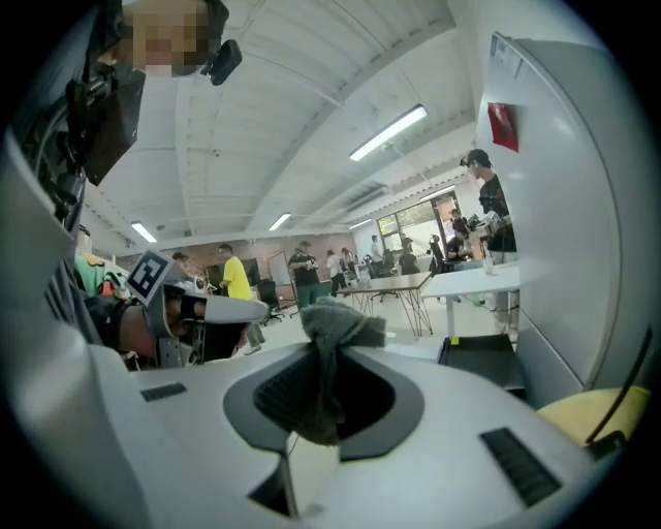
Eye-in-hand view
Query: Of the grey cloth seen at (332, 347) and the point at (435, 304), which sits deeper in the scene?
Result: The point at (435, 304).
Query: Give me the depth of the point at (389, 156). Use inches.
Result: 101.2 in.
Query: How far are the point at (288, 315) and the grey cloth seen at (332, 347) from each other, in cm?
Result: 395.6 cm.
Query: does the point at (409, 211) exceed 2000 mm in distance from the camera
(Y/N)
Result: Y.
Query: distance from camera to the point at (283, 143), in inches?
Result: 73.7 in.
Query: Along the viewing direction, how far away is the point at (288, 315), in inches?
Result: 146.1 in.
